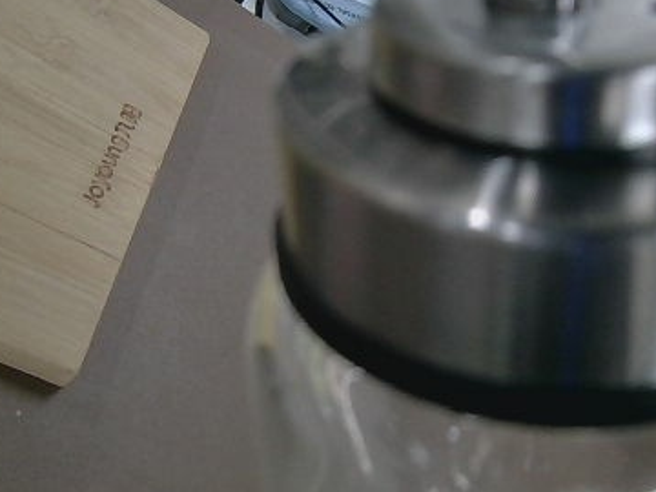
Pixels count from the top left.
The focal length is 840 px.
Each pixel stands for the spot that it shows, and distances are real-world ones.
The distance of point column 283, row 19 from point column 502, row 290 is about 18in.
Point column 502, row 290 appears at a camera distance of 13in.
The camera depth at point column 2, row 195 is 16in.
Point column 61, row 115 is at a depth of 17in.
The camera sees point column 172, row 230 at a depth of 18in.
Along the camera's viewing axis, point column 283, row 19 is 29in out.
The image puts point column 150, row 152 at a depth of 18in.
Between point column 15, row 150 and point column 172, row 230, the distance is 3in.
